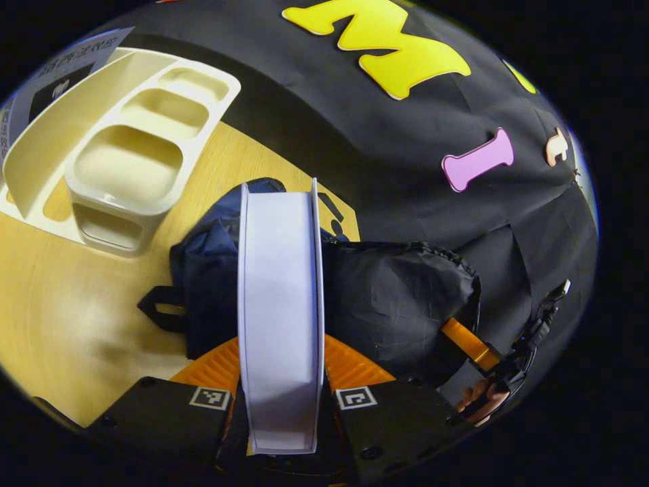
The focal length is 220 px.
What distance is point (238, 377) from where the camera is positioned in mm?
81

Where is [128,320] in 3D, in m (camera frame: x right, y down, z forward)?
(-0.219, 0.103, 0.152)

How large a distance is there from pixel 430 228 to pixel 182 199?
0.731 metres

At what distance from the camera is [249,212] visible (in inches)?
4.38

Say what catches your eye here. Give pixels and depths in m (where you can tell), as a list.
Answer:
- cream bookshelf (132, 169)
- white-edged book (280, 311): 0.098 m
- wooden table (51, 325)

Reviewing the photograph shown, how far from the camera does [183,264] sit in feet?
0.704

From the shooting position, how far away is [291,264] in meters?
0.107

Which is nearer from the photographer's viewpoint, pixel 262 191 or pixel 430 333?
pixel 430 333

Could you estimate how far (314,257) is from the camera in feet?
0.360

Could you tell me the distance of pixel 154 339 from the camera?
0.170 meters

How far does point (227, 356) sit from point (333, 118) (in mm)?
494

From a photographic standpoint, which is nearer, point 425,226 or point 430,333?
point 430,333

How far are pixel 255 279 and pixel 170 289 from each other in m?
0.184

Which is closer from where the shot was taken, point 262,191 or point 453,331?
point 453,331

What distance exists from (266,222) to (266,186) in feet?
1.065

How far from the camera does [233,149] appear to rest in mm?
378

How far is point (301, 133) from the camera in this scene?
43.3 cm

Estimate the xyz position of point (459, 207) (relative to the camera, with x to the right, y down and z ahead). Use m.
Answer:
(0.487, -0.143, 0.646)
